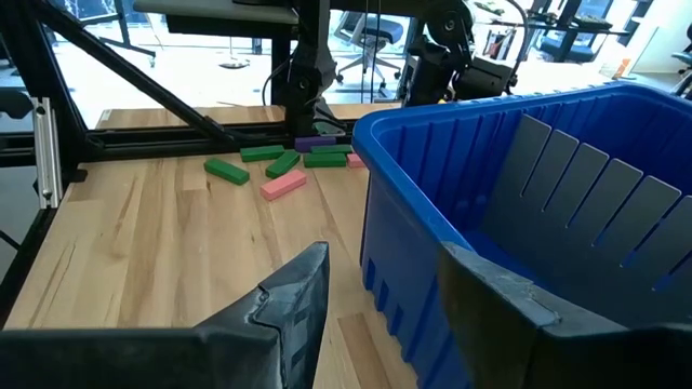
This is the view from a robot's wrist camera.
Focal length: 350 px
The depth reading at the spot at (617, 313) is 35.0 centimetres.
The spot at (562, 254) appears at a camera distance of 40.2 centimetres.
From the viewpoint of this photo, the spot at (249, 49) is 317.5 centimetres away.
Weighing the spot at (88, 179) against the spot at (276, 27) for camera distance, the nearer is the spot at (88, 179).
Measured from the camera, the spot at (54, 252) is 40.9 centimetres away.
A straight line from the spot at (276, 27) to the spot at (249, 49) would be 260.6 centimetres long.
